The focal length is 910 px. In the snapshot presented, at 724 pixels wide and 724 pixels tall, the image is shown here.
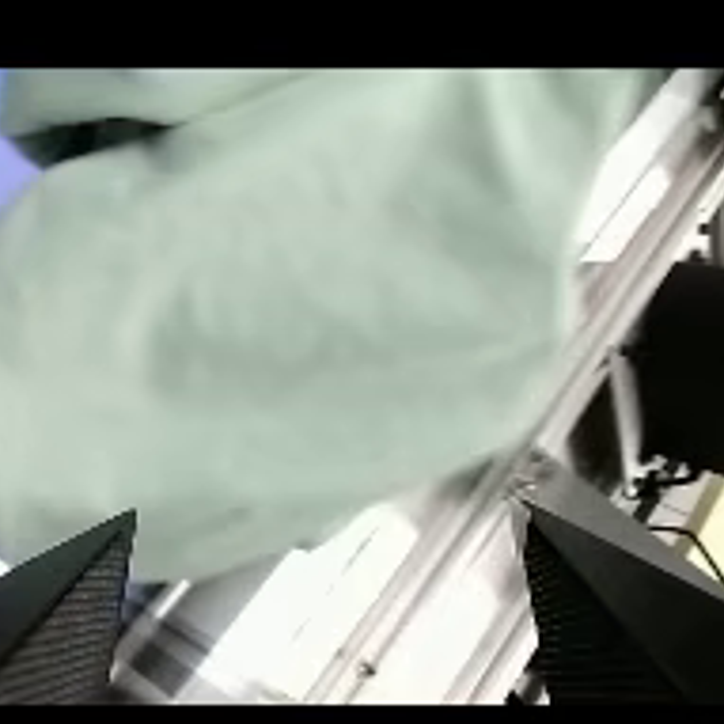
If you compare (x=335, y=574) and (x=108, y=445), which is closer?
(x=108, y=445)

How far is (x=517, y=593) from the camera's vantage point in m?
0.13

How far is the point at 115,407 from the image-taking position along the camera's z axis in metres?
0.28

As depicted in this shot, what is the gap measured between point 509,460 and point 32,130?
33.7 cm

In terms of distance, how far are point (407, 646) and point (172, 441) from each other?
0.706ft

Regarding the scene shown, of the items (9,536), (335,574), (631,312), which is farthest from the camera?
(631,312)

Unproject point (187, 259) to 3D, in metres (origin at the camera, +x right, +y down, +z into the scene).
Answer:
(-0.055, -0.033, 0.289)

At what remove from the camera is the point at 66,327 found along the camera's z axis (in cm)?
26.2

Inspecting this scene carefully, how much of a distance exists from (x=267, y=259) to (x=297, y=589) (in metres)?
0.16

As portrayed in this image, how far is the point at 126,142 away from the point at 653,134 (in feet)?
1.39

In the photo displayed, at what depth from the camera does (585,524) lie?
0.48m

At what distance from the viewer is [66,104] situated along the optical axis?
0.25 meters

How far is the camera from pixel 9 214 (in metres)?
0.24

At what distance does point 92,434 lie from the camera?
27.9 cm

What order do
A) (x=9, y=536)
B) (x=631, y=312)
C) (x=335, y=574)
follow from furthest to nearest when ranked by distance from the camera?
(x=631, y=312)
(x=335, y=574)
(x=9, y=536)

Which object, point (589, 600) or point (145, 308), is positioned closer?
point (589, 600)

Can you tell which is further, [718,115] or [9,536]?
[718,115]

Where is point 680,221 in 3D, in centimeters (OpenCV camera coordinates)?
(21.8, -9.6, 63.9)

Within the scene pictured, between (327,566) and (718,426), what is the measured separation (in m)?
0.31

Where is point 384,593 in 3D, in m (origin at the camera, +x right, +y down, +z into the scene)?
(0.012, 0.117, 0.457)

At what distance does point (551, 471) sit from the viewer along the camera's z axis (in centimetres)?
50.8

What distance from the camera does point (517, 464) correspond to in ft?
1.67

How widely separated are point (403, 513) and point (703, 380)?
0.24 meters
